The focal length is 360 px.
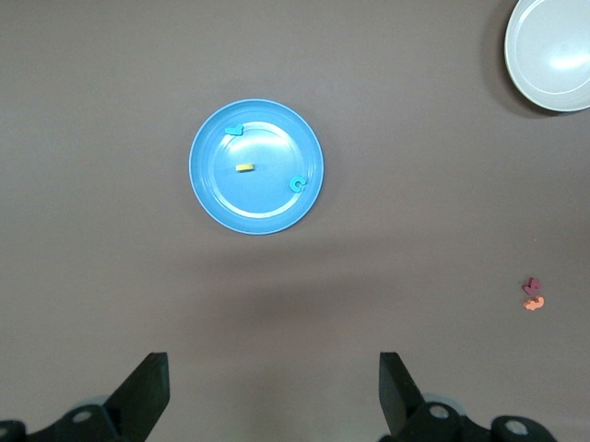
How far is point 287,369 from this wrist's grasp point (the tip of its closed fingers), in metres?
0.472

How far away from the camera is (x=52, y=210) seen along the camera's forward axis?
0.547 meters

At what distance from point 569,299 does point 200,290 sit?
0.615m

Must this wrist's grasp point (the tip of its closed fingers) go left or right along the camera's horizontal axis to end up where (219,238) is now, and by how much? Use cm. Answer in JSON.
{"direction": "left", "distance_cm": 11.2}

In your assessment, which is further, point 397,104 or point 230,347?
point 230,347

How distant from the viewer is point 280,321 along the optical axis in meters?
0.585

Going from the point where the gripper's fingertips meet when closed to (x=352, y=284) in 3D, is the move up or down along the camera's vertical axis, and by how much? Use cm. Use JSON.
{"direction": "down", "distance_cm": 3.5}

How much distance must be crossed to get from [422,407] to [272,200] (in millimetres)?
458

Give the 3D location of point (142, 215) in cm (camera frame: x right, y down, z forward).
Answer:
(-24.1, -1.6, 55.2)

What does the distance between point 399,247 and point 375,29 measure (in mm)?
331

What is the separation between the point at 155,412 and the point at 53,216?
0.531 meters

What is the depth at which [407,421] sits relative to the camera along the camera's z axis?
107 millimetres

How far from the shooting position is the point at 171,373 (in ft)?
1.947

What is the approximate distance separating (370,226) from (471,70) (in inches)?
11.05

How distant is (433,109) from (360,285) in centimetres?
29.7

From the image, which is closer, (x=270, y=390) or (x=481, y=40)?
(x=481, y=40)

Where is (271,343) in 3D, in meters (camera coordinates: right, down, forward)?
(-0.044, 0.197, 0.591)

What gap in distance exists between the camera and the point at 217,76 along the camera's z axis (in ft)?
1.719

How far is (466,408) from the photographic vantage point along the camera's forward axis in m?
0.622

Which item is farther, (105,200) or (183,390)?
(183,390)

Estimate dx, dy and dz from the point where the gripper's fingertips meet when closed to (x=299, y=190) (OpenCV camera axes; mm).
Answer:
(12, -115, 380)

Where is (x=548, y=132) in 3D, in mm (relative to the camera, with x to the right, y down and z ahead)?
(393, -145, 554)

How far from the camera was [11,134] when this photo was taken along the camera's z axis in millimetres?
528

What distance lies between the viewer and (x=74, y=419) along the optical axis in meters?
0.102

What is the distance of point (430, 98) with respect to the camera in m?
0.539
